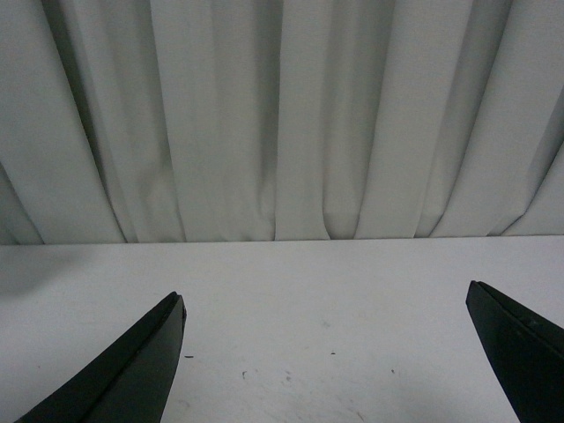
point column 165, row 107 camera distance: 16.5 in
point column 170, row 97 depth (from camera): 16.2 in
point column 262, row 395 depth estimate: 13.8 in
nearer the camera, point column 385, row 374 or point column 62, row 195: point column 385, row 374
depth of point column 45, row 100: 16.2 in
lens-to-point column 40, row 109 distance: 16.5 in
